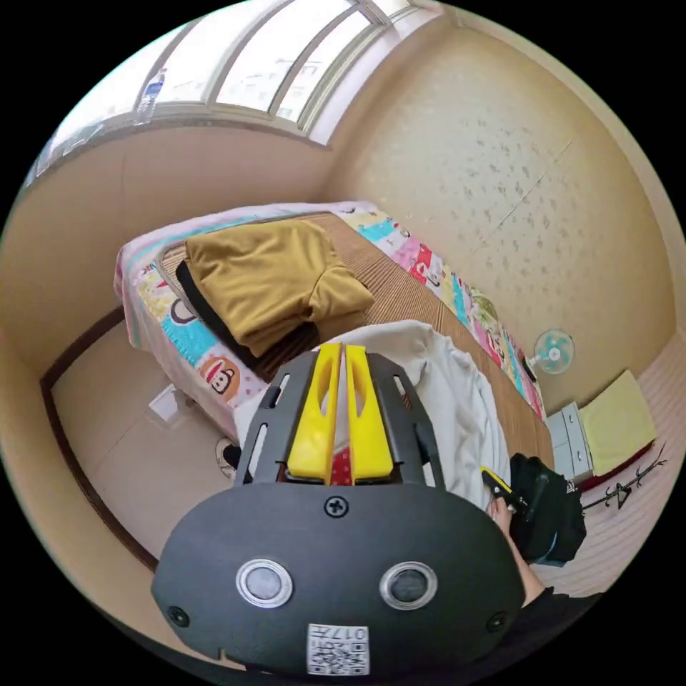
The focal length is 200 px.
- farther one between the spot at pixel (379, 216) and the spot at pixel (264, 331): The spot at pixel (379, 216).
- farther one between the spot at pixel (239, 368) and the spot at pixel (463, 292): The spot at pixel (463, 292).
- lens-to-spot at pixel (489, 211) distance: 1.11 m.
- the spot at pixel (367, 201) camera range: 1.43 m.
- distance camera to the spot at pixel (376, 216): 1.28 m.
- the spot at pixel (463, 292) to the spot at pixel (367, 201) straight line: 1.08 m.
